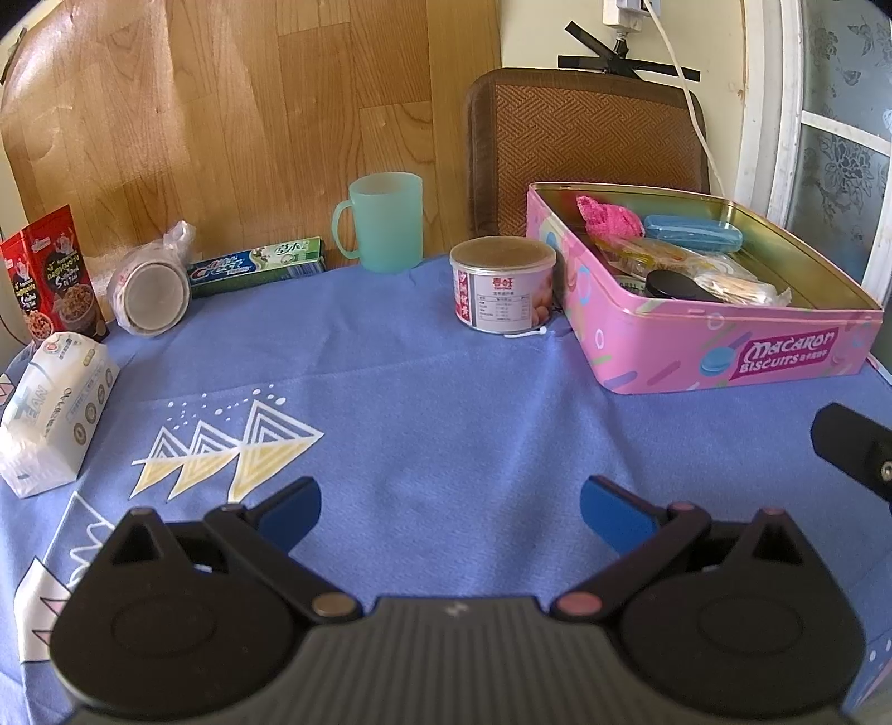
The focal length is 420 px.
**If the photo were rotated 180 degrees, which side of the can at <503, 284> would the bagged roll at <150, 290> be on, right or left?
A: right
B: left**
A: right

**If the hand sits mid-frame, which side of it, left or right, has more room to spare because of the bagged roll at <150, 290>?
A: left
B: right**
B: right

